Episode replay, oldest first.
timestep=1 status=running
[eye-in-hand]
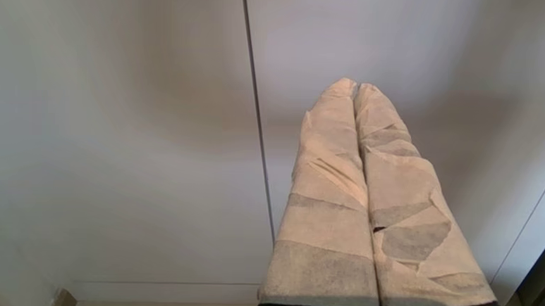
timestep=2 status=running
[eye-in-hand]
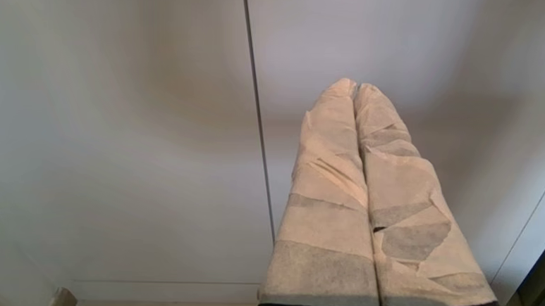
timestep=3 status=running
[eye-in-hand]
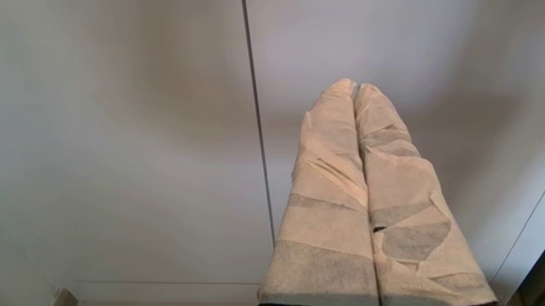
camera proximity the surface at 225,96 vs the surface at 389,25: The surface at 389,25.
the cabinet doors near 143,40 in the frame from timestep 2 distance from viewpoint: 51.1 centimetres.
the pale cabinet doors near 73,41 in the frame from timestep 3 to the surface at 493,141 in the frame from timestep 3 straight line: 54.2 centimetres.
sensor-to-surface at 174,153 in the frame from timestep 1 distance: 65.7 centimetres.
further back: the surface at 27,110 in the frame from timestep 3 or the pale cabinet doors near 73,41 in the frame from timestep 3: The surface at 27,110 in the frame from timestep 3.
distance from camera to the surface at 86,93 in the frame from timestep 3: 57.3 centimetres.
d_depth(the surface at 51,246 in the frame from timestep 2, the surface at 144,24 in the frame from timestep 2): 37.0 centimetres.
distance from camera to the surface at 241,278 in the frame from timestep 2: 95.0 centimetres.
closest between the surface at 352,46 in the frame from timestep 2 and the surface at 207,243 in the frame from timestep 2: The surface at 352,46 in the frame from timestep 2.
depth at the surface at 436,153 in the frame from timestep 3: 62.9 centimetres.
